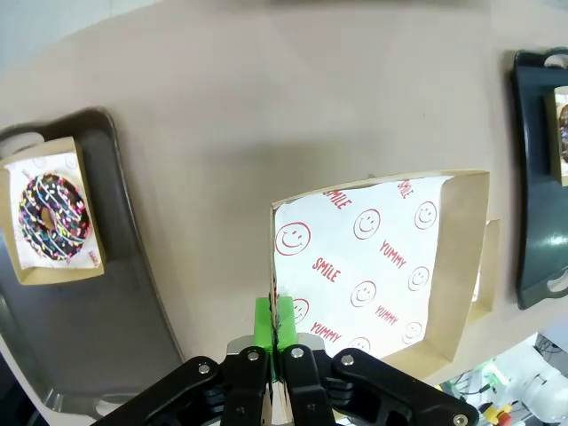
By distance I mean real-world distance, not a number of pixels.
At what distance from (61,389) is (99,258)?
281mm

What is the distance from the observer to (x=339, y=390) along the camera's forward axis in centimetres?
9.3

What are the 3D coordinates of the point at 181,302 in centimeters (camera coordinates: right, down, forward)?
(-11.9, 9.9, 35.3)

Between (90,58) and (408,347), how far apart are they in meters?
0.41

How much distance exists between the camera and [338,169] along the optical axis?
13.33 inches

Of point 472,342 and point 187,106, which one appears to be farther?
point 472,342

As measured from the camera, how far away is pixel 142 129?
0.31 m

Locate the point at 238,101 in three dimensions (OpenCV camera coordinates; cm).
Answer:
(-4.6, -11.8, 31.2)

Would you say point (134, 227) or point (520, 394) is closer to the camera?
point (134, 227)

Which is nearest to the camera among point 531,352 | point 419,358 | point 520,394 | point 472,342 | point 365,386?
point 365,386

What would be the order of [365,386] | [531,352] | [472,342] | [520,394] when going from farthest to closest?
[531,352], [520,394], [472,342], [365,386]

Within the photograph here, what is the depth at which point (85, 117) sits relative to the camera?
27.5 cm

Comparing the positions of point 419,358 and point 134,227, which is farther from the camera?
point 134,227

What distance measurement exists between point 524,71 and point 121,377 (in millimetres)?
712

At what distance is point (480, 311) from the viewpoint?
38.9 cm

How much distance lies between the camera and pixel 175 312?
0.36 metres

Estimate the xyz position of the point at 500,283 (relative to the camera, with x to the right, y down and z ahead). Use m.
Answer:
(0.332, 0.102, 0.406)

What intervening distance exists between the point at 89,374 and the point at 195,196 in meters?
0.31

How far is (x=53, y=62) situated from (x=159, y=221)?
0.767 feet

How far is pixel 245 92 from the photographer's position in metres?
0.31

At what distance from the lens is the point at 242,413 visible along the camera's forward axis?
74mm

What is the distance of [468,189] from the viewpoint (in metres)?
0.17

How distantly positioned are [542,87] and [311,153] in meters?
0.38
